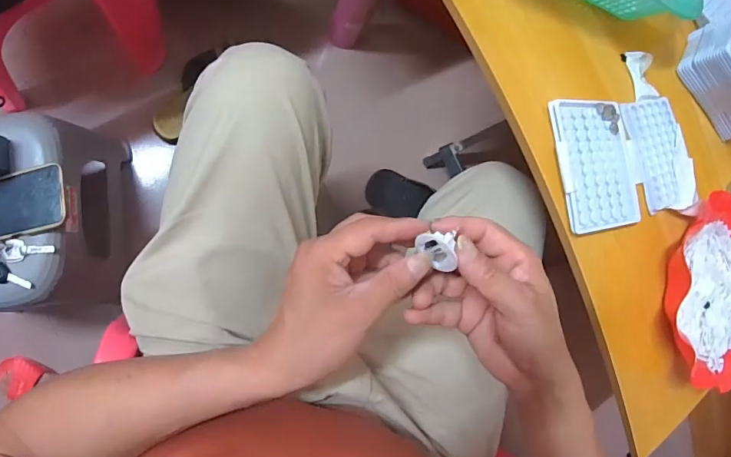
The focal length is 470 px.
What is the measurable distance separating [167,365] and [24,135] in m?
0.441

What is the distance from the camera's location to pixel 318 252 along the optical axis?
0.980 feet

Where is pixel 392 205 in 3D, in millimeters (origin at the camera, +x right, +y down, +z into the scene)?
(53, -43, 910)

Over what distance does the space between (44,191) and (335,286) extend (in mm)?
413

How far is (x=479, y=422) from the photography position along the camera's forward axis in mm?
447

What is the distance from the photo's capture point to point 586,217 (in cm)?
42.2

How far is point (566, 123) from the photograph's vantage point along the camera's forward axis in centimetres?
42.3

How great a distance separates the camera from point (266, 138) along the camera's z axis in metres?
0.389

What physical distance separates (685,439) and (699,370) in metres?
1.006

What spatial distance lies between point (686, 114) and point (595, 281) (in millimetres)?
286

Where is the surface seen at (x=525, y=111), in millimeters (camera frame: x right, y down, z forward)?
(152, -112, 424)

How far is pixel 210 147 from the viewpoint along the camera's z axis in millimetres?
369

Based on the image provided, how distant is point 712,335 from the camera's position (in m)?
0.438

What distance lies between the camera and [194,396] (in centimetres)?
28.3

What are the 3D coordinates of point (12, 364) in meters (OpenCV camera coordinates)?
(-0.673, 0.255, 0.685)

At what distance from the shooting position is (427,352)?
0.461 m

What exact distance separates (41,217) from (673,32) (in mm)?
839
